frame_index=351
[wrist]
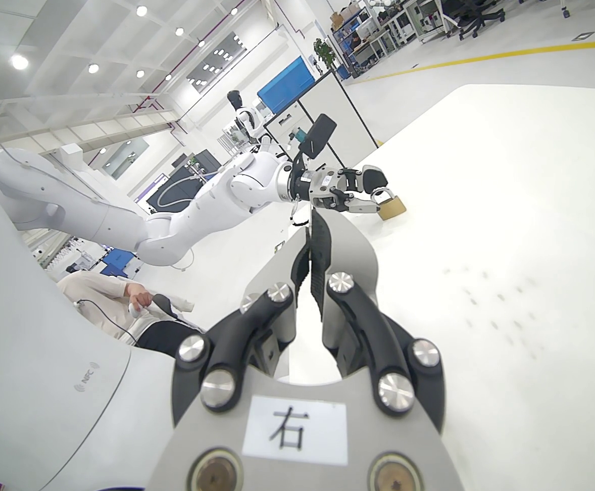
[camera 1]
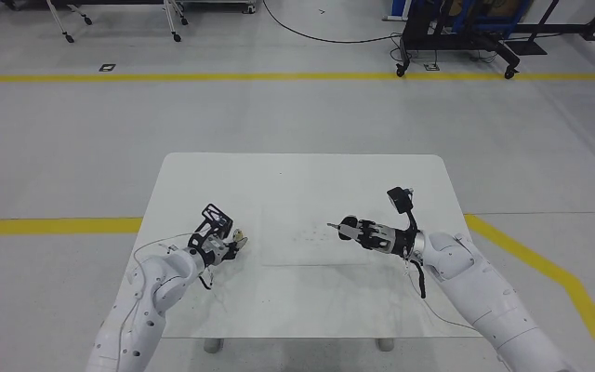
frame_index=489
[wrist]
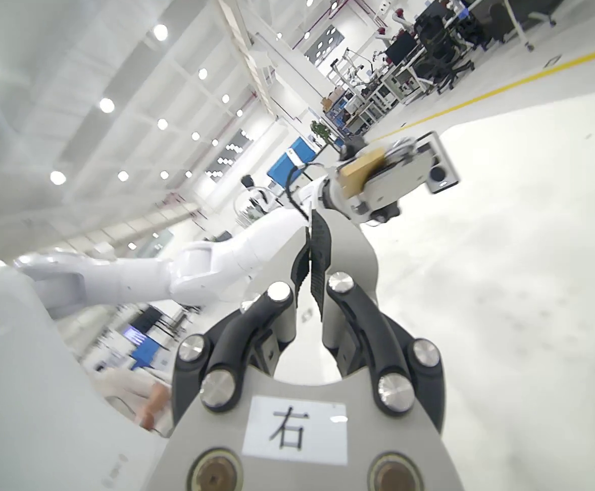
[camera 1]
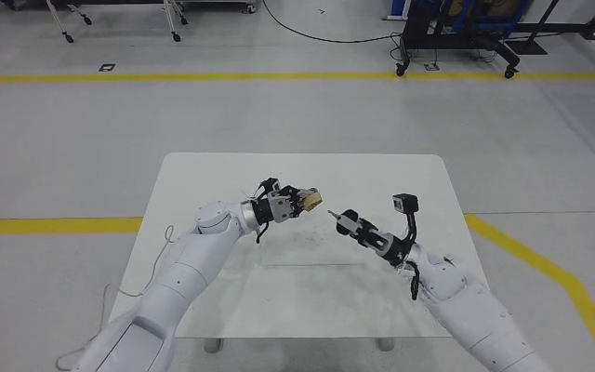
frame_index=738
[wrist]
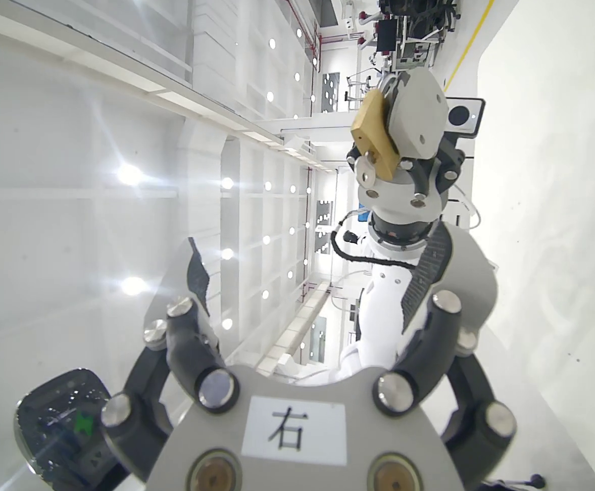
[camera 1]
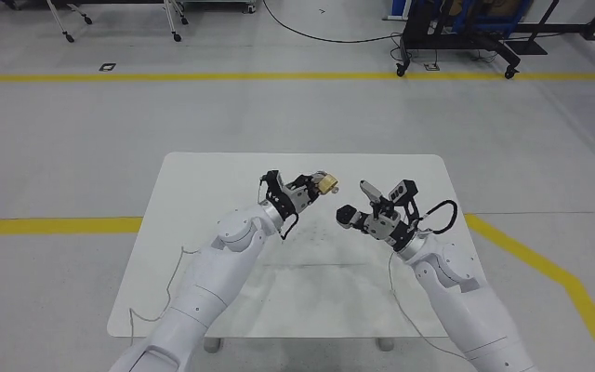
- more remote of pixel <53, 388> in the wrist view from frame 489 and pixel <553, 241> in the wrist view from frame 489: pixel <53, 388> in the wrist view from frame 489
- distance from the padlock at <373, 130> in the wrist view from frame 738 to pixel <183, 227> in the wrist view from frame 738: 4.2 m
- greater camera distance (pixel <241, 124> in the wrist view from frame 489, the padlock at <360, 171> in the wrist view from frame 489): pixel <241, 124> in the wrist view from frame 489
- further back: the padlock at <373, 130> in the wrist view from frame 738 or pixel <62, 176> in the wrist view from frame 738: pixel <62, 176> in the wrist view from frame 738
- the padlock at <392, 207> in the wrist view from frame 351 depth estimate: 0.4 m
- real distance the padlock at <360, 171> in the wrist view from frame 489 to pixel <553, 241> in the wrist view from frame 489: 0.2 m
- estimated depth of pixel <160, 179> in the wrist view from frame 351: 5.8 m
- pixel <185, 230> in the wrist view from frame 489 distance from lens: 6.6 m
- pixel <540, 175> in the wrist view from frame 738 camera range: 0.3 m
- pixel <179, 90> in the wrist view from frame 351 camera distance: 5.7 m
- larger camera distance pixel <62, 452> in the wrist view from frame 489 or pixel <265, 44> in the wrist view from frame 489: pixel <265, 44> in the wrist view from frame 489
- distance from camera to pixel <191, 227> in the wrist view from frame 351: 0.5 m
